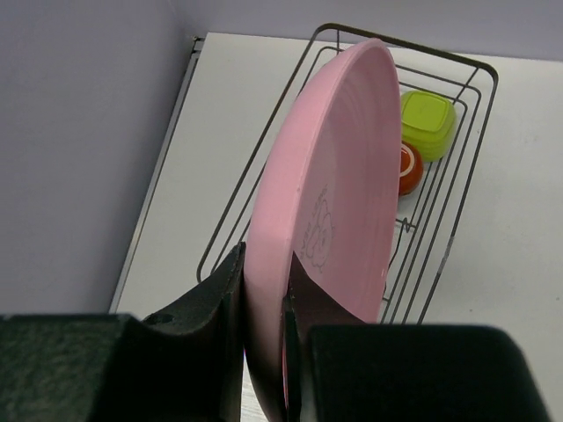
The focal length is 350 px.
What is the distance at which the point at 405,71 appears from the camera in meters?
0.578

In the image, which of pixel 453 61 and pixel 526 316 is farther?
pixel 453 61

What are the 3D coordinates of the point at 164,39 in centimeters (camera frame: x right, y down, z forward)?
(-20.1, -30.1, 59.0)

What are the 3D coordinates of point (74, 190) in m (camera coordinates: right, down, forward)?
(-0.272, -0.030, 0.452)

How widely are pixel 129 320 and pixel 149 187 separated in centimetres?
59.7

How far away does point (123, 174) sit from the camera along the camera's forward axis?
21.32 inches

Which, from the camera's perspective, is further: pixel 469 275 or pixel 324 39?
pixel 324 39

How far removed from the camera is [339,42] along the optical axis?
0.603 m

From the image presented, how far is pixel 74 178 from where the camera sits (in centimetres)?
44.9

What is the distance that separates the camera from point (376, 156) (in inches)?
8.62

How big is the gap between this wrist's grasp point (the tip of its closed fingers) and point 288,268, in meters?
0.051

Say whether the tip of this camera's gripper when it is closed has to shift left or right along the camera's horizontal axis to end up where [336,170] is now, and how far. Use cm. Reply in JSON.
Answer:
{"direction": "right", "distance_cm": 3.8}

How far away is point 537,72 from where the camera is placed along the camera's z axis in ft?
1.810

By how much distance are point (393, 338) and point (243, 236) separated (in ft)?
1.632

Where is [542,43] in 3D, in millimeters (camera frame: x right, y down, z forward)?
(405, -262, 526)

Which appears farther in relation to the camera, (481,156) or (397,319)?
(481,156)

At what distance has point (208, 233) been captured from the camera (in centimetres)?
53.6

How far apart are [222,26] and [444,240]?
0.535m

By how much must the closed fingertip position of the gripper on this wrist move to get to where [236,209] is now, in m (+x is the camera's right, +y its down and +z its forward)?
(-0.063, -0.023, 0.392)

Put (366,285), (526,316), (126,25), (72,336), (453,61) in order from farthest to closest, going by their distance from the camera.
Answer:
(453,61) → (126,25) → (526,316) → (366,285) → (72,336)

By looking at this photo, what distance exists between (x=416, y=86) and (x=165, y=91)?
43.6 cm

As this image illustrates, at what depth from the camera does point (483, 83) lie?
0.557m

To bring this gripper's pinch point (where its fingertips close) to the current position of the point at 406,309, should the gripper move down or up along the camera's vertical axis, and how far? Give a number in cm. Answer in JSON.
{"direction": "down", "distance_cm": 11.4}

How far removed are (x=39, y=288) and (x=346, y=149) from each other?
1.398ft

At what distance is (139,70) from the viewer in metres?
0.540

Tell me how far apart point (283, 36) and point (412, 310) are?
0.513 meters

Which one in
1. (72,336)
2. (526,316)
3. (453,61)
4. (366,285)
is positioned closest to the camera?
(72,336)
